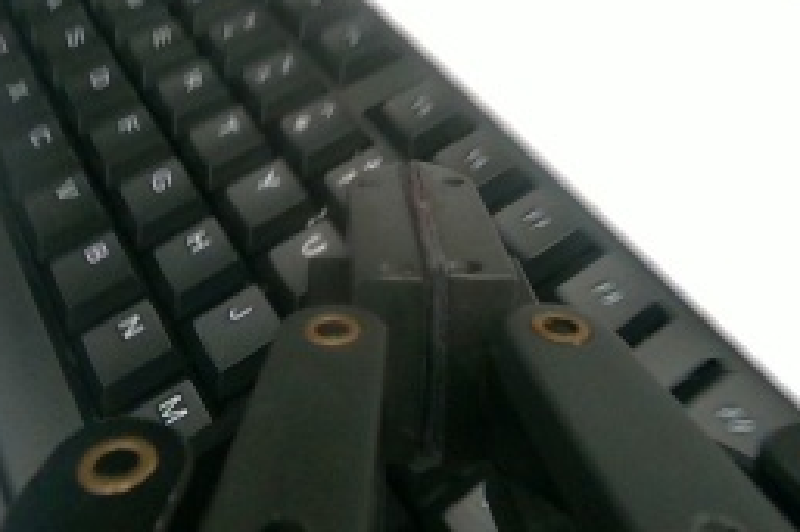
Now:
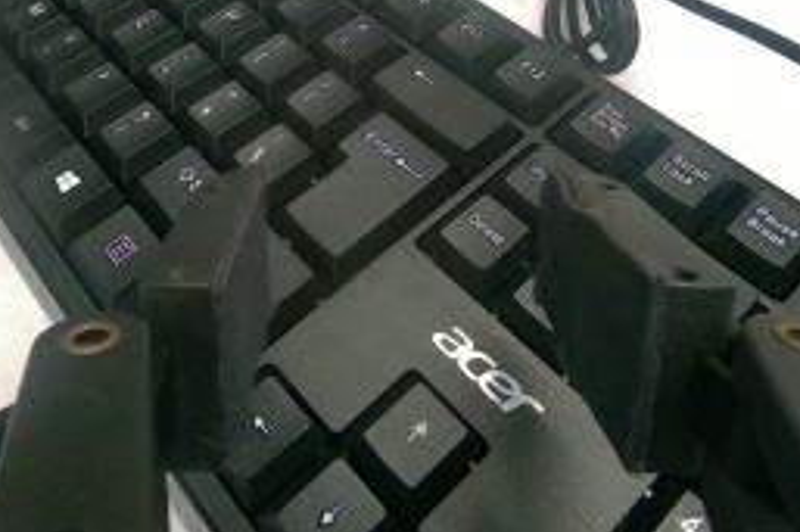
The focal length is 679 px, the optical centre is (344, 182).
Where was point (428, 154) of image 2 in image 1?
out of view
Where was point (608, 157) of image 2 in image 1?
out of view
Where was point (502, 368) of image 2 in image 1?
out of view
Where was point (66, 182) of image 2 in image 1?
out of view
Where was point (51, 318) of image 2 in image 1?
out of view
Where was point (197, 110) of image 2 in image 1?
out of view
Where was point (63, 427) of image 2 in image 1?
on the gripper
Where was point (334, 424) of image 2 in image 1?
out of view
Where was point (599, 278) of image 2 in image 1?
on the gripper
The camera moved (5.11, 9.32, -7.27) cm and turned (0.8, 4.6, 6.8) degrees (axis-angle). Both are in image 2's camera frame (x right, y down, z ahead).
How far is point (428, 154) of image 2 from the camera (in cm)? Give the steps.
Match in image 1: out of view, so can't triangulate
Depth by eye ≈ 14.8 cm
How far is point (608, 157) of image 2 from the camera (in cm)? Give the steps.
Match in image 1: out of view, so can't triangulate
Depth by eye ≈ 14.5 cm
